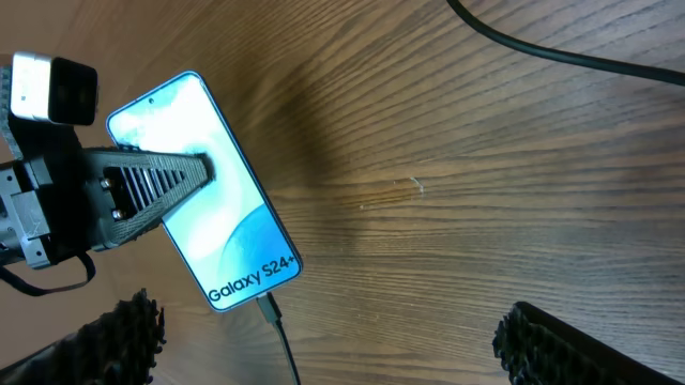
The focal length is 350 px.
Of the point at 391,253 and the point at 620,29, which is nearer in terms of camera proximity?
the point at 620,29

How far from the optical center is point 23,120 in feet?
0.711

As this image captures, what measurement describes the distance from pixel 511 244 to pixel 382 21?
180 millimetres

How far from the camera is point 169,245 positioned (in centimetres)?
57.6

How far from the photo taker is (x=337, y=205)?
1.049ft

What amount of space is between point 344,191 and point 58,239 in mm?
205

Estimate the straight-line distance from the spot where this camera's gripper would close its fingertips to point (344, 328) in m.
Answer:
0.280

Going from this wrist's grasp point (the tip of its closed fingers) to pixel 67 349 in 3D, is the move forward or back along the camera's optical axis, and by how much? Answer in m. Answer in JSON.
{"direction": "back", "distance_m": 0.029}

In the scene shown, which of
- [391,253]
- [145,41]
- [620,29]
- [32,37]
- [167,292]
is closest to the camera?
[620,29]

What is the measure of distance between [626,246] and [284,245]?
0.205 metres

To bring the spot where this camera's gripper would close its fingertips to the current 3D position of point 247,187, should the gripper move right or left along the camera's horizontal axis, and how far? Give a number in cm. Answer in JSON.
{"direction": "left", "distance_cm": 6.2}

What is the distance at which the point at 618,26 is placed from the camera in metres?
0.173

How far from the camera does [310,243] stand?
35.4cm

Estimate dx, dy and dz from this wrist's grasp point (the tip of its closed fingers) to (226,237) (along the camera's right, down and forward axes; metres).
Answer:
(-0.079, -0.002, 0.148)

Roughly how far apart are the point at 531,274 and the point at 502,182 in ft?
0.208

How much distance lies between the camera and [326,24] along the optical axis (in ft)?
0.923

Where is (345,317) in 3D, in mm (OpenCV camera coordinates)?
(6, 126, 348)

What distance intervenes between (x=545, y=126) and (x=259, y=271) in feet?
0.674

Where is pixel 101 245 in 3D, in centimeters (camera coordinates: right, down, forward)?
(-15.5, 3.5, 22.4)

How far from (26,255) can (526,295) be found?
0.309 m

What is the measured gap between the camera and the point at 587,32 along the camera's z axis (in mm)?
181

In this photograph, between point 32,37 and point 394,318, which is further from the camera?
point 32,37

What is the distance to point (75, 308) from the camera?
76.2 cm

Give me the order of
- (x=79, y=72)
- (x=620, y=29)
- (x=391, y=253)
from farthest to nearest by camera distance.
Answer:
(x=391, y=253), (x=79, y=72), (x=620, y=29)

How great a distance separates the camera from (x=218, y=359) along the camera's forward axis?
0.560m

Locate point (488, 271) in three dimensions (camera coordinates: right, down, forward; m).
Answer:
(0.105, 0.056, 0.244)

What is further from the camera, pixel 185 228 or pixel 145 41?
pixel 145 41
